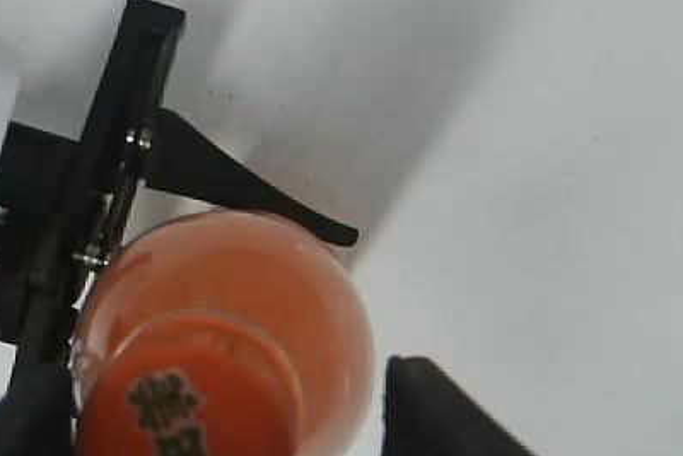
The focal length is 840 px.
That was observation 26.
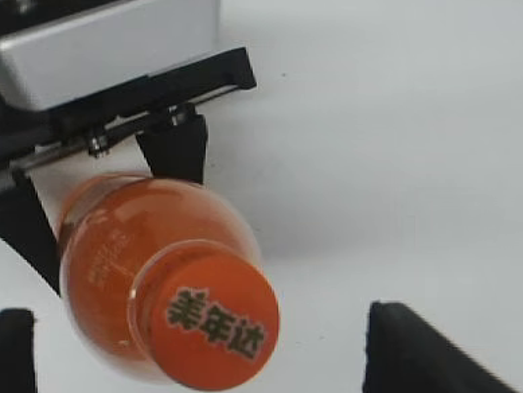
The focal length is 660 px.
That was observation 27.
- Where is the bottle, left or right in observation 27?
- left
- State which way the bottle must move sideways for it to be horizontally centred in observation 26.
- right
